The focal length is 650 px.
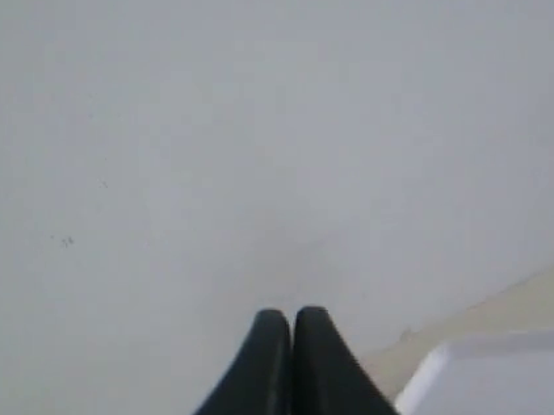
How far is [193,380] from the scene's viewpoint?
0.81 meters

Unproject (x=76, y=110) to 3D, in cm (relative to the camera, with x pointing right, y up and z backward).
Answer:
(-21.2, 10.3, -69.1)

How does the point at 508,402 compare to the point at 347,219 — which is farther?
the point at 347,219

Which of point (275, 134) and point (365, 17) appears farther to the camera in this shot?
point (275, 134)

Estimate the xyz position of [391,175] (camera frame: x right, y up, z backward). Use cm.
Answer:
(11.7, 3.3, -65.7)

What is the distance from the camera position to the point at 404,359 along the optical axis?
72.1cm

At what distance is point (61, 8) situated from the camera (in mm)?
655

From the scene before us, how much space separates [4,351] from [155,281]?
0.673 ft

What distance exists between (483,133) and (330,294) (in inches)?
9.69

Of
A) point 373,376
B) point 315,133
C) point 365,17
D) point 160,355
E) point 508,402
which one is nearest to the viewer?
point 508,402

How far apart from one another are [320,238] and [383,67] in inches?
7.79

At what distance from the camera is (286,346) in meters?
0.10

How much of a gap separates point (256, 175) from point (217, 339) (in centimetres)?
21.9

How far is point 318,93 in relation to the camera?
0.64 metres

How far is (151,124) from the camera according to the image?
2.240 feet

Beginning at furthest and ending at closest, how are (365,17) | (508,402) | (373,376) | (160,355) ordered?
(160,355) → (373,376) → (365,17) → (508,402)

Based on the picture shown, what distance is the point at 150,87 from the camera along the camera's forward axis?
670mm

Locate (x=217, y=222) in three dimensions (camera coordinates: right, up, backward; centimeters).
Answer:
(-6.6, -1.7, -72.3)

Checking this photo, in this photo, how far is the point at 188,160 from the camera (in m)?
0.70

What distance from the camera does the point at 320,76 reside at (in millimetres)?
634

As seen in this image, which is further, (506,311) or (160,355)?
(160,355)

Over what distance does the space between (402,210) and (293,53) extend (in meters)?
0.20

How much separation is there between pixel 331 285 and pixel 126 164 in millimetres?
260
